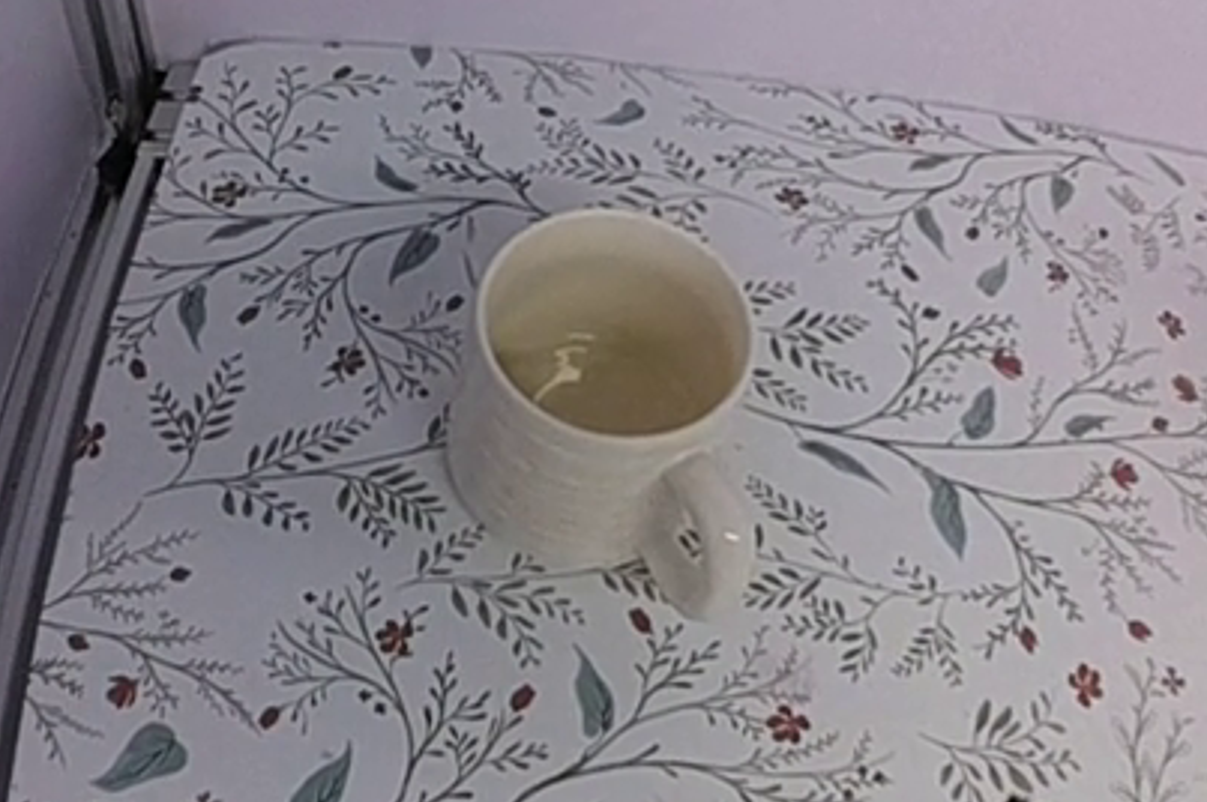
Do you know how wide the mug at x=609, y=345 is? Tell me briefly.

Around 0.082 m, I'd say.

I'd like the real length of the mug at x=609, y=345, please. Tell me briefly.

Roughly 0.120 m.

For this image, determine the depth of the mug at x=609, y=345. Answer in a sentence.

The mug at x=609, y=345 sits about 0.377 m away.

